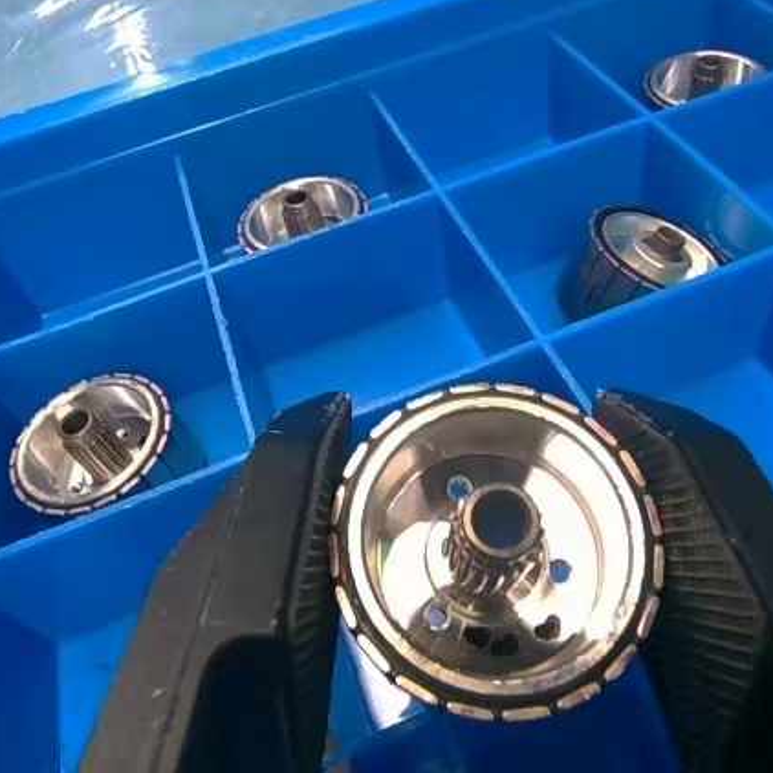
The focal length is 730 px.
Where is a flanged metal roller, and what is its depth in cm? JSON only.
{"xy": [497, 557], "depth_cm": 7.6}
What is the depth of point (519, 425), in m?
0.087
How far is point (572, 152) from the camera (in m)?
0.173
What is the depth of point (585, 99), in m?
0.197
